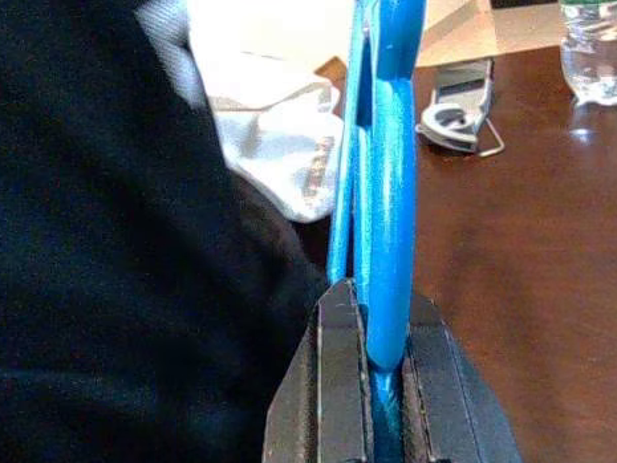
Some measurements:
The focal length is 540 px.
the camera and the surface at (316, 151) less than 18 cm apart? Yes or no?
No.
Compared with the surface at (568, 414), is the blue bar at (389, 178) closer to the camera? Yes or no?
Yes.
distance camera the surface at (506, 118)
About 41.8 cm.
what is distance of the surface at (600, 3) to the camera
About 34.2 cm.
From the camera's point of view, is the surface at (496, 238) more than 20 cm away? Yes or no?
Yes.
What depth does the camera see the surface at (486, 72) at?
About 44.6 cm.
